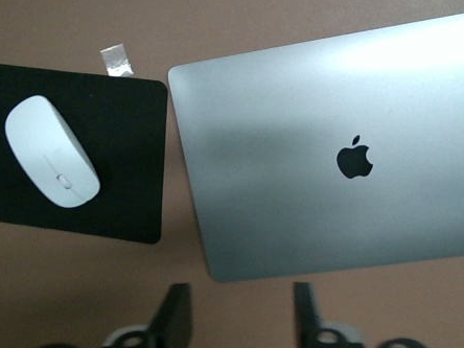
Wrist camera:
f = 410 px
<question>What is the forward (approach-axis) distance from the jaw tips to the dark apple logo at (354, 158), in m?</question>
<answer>0.203 m along the approach axis.</answer>
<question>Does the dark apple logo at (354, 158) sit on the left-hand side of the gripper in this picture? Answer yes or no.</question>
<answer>No.</answer>
